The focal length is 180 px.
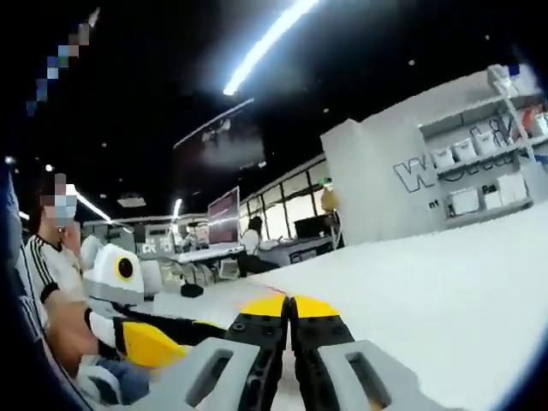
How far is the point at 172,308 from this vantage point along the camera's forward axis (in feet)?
1.17

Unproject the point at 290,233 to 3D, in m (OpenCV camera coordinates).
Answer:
(0.158, 0.511, 4.636)

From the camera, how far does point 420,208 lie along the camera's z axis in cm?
213.2

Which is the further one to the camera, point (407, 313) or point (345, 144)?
point (345, 144)

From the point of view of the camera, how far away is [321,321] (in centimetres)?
7.8

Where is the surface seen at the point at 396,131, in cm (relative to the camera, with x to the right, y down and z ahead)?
(178.4, -131.3, 229.9)

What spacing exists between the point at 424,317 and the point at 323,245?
8.516ft

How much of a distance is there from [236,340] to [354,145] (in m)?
3.09

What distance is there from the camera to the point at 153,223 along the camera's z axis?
4670mm

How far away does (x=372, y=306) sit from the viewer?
26.6cm

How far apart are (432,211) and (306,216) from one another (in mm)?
2777

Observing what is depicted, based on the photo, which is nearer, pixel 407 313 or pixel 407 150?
pixel 407 313

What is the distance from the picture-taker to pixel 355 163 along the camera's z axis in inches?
106.35

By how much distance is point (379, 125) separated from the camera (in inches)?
97.51

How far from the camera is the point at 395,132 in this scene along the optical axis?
231.0cm

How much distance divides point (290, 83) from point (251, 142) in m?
2.01

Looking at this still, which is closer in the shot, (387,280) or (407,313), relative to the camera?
(407,313)
